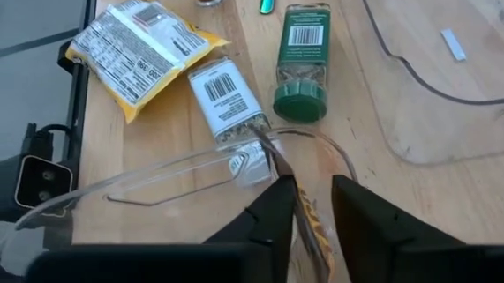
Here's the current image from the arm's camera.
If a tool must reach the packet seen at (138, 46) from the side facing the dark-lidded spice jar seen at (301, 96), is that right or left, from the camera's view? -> right
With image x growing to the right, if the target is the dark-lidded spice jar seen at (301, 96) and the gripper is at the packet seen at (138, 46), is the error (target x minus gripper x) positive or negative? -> positive
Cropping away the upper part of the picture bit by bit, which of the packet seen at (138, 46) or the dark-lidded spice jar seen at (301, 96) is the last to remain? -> the dark-lidded spice jar
